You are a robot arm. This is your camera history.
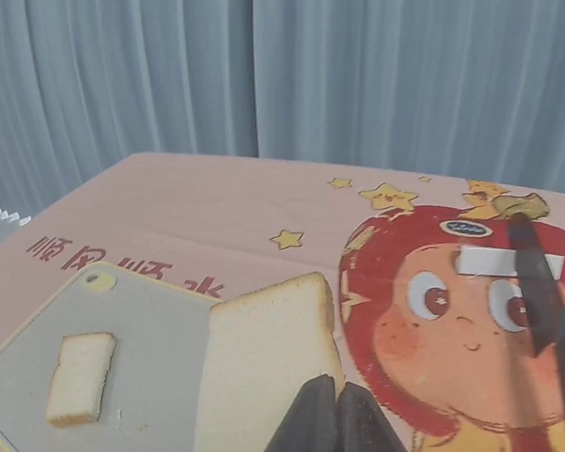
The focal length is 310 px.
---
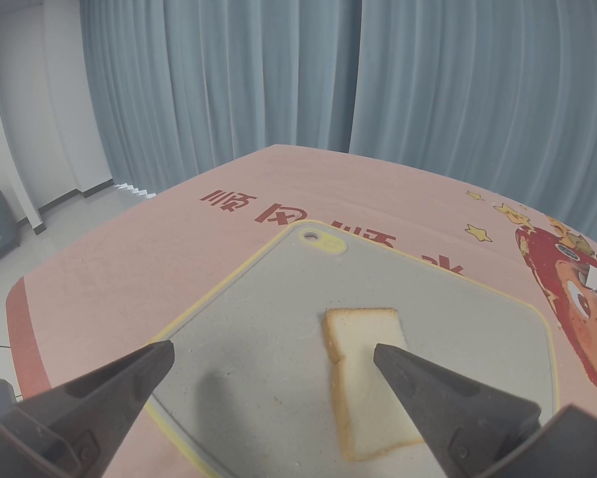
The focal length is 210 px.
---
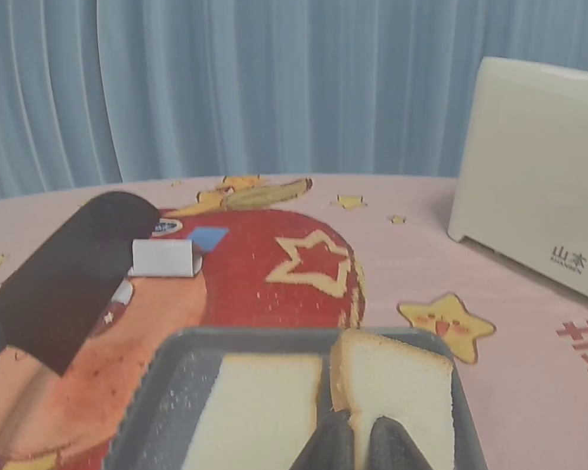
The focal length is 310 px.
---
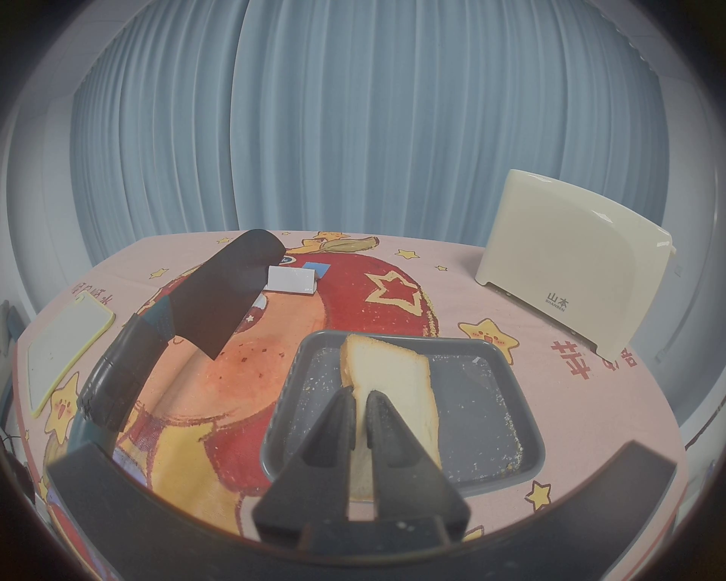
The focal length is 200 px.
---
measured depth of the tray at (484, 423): 98 millimetres
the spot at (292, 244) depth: 348 millimetres
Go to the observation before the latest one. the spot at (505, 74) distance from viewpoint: 173 millimetres
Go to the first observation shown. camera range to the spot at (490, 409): 166 millimetres
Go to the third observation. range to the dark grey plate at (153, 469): 109 millimetres
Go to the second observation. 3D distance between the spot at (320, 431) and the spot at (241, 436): 36 millimetres
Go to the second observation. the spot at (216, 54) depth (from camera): 919 millimetres
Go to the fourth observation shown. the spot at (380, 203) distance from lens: 830 millimetres
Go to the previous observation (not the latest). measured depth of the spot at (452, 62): 711 millimetres
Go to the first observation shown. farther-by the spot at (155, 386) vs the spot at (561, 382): 80 millimetres
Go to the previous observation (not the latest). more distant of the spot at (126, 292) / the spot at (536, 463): the spot at (126, 292)
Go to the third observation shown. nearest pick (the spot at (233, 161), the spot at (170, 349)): the spot at (170, 349)
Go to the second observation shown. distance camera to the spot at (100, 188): 2219 millimetres
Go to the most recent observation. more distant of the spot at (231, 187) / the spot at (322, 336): the spot at (231, 187)
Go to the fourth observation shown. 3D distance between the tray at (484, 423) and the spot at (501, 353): 60 millimetres
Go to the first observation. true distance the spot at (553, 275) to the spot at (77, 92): 1723 millimetres
